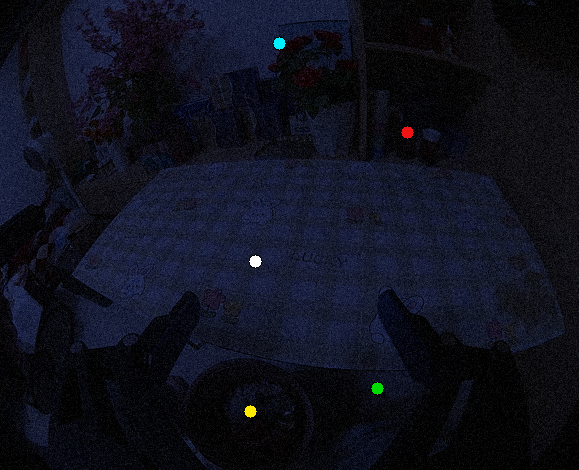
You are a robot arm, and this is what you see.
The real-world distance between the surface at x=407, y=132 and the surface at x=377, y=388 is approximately 858 mm.
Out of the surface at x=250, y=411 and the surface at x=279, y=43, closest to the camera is the surface at x=250, y=411.
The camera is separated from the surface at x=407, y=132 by 619 mm.
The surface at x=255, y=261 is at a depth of 382 mm.
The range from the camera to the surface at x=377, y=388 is 557 mm.
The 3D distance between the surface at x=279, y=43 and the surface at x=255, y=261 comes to 914 mm.
